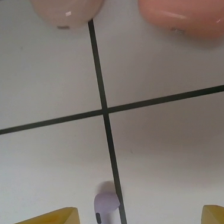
- the pale pink case @ column 64, row 2 vertical displacement from TCP boresight, wrist camera (metres; positive means up): +0.08
- the coral case @ column 191, row 7 vertical displacement from TCP boresight, wrist camera (metres; positive means up): +0.08
- TCP advance needed to reach the coral case @ column 191, row 7 (metres): 0.08
- the coral case @ column 191, row 7 sideways correction (metres; positive means right): +0.03
